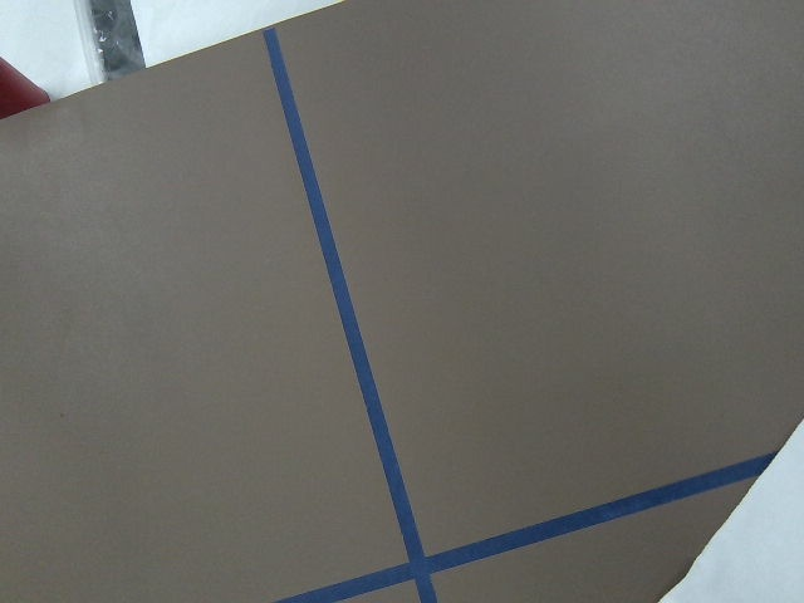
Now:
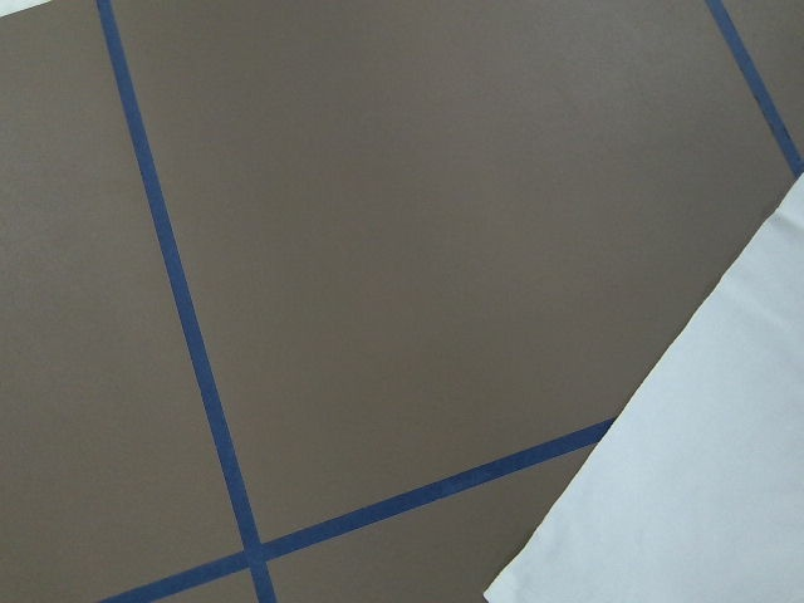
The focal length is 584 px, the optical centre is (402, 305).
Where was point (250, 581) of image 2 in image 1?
[415, 591]
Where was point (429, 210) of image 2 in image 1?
[586, 239]
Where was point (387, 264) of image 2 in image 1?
[545, 291]
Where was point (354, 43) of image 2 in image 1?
[511, 75]
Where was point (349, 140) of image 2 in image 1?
[507, 169]
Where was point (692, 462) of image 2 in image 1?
out of view
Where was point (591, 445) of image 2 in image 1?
[752, 477]
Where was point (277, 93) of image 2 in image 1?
[436, 124]
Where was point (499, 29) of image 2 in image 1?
[655, 61]
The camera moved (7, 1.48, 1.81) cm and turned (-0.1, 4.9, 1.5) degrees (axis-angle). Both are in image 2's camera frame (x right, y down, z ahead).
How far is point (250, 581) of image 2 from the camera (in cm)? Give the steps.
In image 1: (415, 591)
Lens distortion: small
Corrected for the turn = (415, 591) rotated by (0.1, -4.9, -1.5) degrees = (373, 590)
Shift in x = 373 − 250 = 123 px
Pixels from centre = 373 − 402 = -29 px
Depth = (focal length × move right − pixels from centre × move ahead) / shift = (584 × 7 − (-29) × 1.81) / 123 = (4088 − (-52.49)) / 123 = 4140.49 / 123 = 33.7 cm
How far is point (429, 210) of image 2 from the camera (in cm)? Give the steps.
In image 1: (586, 239)
Lens distortion: small
Corrected for the turn = (586, 239) rotated by (0.1, -4.9, -1.5) degrees = (531, 235)
Shift in x = 531 − 429 = 102 px
Pixels from centre = 531 − 402 = 129 px
Depth = (focal length × move right − pixels from centre × move ahead) / shift = (584 × 7 − 129 × 1.81) / 102 = (4088 − 233.49) / 102 = 3854.51 / 102 = 37.8 cm
